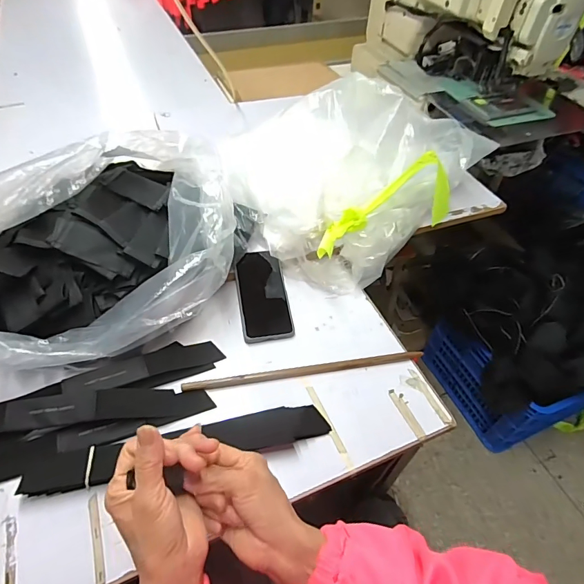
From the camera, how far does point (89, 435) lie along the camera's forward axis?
0.496 m

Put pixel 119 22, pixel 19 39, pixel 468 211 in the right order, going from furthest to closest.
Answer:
1. pixel 119 22
2. pixel 19 39
3. pixel 468 211

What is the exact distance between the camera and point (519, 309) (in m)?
1.124

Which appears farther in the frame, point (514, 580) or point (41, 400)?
point (41, 400)

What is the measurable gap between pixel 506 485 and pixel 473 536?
7.22 inches

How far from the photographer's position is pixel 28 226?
56.4 centimetres

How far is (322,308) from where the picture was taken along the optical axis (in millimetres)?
658

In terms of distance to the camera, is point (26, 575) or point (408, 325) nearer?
point (26, 575)

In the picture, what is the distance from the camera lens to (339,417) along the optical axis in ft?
1.772

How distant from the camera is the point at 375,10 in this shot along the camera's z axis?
1.208 meters

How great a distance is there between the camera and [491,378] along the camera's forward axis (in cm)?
111.6

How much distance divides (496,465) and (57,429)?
1.207 meters

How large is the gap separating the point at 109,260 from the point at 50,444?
0.245m

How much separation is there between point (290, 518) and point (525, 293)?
1.048 meters

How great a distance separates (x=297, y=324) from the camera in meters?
0.632

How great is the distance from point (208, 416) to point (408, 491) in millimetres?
868

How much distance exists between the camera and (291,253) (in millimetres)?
689

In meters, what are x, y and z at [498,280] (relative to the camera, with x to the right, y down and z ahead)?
(0.585, -0.032, 1.137)

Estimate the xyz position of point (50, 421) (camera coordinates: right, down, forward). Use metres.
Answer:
(-0.293, 0.157, 0.487)

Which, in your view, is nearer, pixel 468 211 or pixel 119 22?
pixel 468 211

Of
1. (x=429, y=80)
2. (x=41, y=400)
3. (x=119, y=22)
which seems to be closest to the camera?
(x=41, y=400)

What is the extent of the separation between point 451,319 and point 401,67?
2.420 feet

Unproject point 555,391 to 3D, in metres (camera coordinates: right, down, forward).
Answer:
(0.667, 0.251, 1.017)
